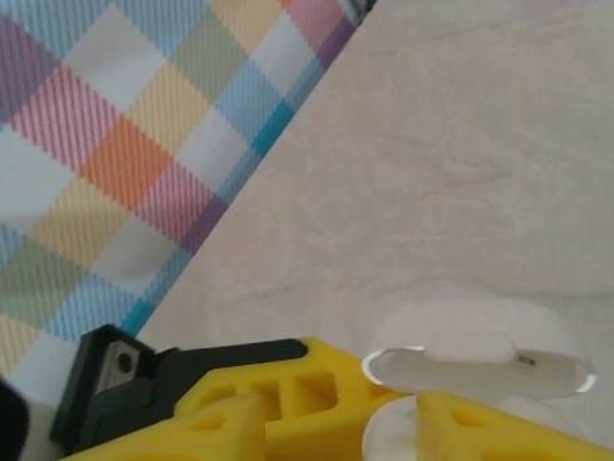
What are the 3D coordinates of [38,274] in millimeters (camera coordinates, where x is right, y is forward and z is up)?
(-308, 622, -50)

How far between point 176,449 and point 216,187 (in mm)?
698

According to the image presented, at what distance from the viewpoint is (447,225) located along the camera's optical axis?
0.515 m

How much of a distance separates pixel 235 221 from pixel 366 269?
0.215 metres

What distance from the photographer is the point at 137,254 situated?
0.703 meters

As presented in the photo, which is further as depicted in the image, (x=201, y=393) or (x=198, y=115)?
(x=198, y=115)

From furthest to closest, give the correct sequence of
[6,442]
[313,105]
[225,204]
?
[225,204] > [313,105] > [6,442]

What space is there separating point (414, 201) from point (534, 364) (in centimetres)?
46.0

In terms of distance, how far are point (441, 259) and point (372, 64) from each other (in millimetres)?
322

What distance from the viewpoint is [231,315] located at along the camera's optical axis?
60.5cm

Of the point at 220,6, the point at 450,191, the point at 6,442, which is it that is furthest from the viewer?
the point at 220,6

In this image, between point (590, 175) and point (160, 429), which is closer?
point (160, 429)

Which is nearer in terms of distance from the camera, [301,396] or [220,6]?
[301,396]

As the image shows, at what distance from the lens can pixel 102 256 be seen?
670 mm

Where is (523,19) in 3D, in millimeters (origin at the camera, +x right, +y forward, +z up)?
(252, 600, 245)

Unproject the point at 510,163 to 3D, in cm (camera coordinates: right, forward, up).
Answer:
(20.0, 51.3, 6.6)

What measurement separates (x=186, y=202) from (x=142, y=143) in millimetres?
105

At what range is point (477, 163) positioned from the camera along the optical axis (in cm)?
53.3

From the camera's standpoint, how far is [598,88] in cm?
50.3

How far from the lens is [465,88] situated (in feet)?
1.943

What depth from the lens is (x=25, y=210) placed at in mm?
592

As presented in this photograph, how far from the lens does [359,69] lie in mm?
708

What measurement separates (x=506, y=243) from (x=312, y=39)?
0.470 m
